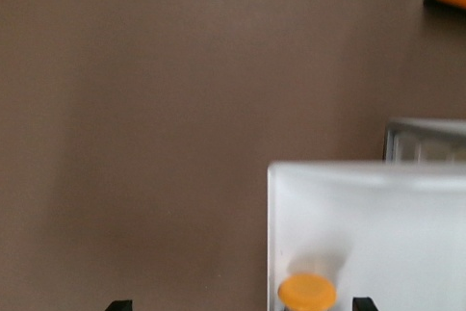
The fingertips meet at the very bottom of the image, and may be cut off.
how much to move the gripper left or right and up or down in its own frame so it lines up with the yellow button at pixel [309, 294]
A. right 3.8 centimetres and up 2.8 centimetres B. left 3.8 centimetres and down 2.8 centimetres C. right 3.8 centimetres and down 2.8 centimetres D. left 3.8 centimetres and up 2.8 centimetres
C
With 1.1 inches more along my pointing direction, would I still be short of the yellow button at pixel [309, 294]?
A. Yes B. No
A
